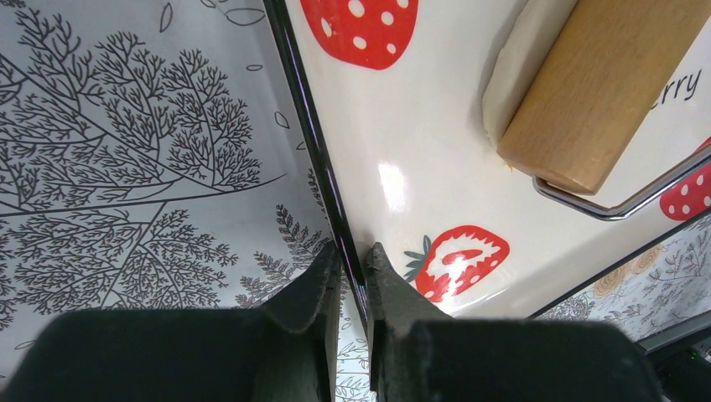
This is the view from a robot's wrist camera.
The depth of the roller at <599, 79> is 5.2 inches.
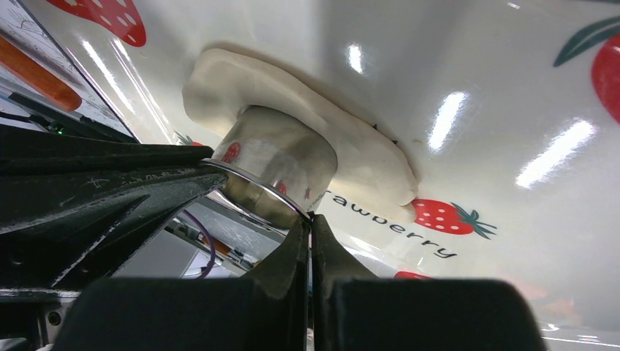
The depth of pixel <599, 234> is 4.3 inches.
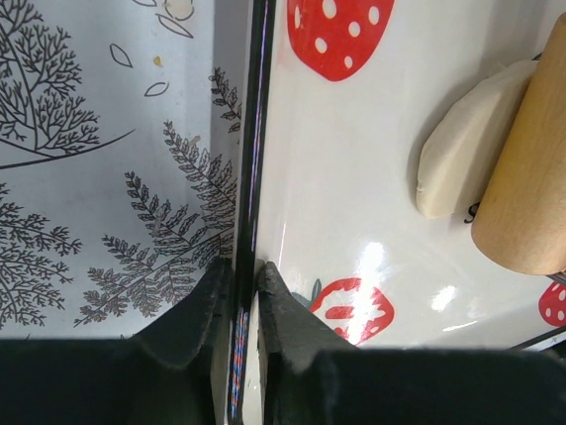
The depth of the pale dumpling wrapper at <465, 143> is 6.6 inches.
